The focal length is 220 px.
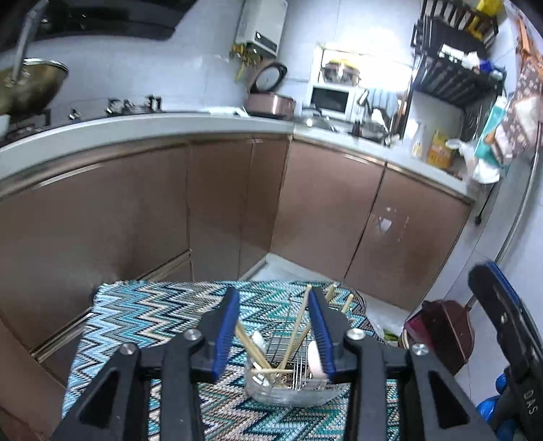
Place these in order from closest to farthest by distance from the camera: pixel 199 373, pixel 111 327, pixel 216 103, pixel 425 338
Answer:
pixel 199 373 < pixel 111 327 < pixel 425 338 < pixel 216 103

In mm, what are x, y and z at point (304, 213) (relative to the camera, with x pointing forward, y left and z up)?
(1076, -163, 37)

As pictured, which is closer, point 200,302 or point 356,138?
point 200,302

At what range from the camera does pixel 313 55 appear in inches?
48.88

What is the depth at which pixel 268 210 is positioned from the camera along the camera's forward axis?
1.053 meters

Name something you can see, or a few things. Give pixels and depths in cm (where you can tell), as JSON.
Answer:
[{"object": "white spoon", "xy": [315, 356]}, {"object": "holder", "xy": [288, 385]}, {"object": "chopsticks", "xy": [295, 329]}, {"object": "zigzag cloth", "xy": [151, 316], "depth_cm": 34.6}]

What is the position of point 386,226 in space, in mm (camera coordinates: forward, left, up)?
(901, -514, -19)

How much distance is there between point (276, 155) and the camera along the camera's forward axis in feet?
3.043

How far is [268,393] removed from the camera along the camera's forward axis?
21.9 cm

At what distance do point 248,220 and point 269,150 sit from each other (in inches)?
11.80

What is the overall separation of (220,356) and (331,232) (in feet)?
3.340

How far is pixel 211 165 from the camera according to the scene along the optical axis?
0.597 metres

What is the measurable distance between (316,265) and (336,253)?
5.43 inches

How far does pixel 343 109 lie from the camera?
4.131 feet

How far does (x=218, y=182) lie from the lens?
65.0 cm

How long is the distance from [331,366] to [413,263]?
1.054 metres

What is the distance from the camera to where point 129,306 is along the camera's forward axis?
35.2 centimetres

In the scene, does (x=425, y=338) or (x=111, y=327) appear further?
(x=425, y=338)
